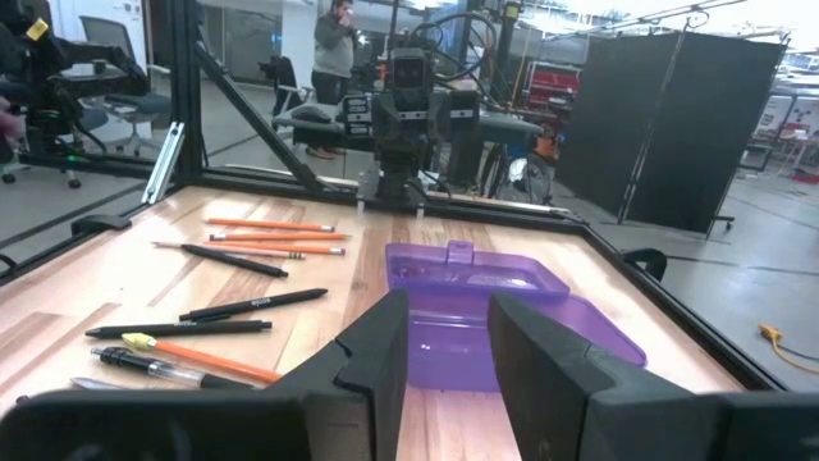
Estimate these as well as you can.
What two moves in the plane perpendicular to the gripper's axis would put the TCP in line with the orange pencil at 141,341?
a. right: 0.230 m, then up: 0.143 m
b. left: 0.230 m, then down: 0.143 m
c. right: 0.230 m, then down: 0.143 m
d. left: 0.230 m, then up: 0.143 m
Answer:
b.
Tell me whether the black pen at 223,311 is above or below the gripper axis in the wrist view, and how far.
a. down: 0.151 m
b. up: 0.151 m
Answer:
a.
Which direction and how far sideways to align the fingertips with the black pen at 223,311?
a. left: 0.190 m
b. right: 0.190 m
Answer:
a.
